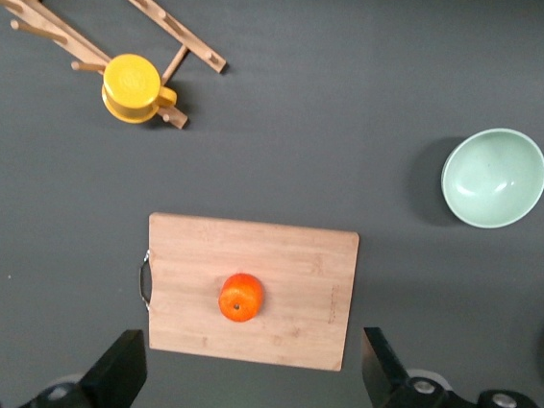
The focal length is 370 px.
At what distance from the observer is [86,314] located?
2.124 ft

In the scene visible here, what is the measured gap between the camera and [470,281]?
57.4 cm

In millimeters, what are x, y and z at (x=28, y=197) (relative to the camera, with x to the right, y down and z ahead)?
(-402, -11, 617)

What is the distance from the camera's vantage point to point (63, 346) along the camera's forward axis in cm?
66.3

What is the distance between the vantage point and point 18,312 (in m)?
0.66

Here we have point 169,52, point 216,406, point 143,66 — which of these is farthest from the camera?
point 216,406

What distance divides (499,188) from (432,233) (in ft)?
0.37

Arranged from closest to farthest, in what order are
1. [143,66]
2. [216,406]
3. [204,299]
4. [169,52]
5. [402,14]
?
[143,66], [402,14], [169,52], [204,299], [216,406]

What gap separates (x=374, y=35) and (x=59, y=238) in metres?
0.59

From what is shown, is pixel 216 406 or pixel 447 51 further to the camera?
pixel 216 406

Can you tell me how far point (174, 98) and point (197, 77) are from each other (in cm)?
7.3

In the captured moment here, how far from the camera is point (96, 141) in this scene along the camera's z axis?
1.934ft

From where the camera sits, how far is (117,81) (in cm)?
45.8

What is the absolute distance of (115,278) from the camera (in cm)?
62.9

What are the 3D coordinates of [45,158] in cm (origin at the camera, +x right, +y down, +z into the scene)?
(-36.3, -7.2, 60.2)

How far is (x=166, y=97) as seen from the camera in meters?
0.49

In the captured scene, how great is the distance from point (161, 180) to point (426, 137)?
1.334ft

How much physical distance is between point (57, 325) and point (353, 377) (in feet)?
1.73

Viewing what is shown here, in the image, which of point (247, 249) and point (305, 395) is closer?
point (247, 249)

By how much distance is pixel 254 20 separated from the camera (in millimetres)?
536

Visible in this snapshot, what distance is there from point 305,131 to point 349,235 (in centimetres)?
17.2

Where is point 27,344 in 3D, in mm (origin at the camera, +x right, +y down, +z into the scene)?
(-442, 254, 670)
